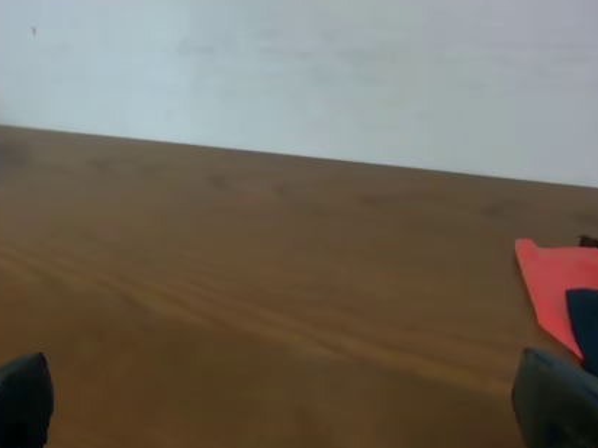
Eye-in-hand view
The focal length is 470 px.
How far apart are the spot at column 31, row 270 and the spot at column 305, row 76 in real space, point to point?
39.2 centimetres.
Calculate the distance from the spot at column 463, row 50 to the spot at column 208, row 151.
36.7 centimetres.
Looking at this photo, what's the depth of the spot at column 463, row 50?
53.1 centimetres.
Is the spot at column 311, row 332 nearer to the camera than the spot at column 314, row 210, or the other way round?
The spot at column 311, row 332.
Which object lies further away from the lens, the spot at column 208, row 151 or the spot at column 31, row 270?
The spot at column 208, row 151.
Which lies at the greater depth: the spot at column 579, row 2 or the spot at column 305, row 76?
The spot at column 305, row 76.
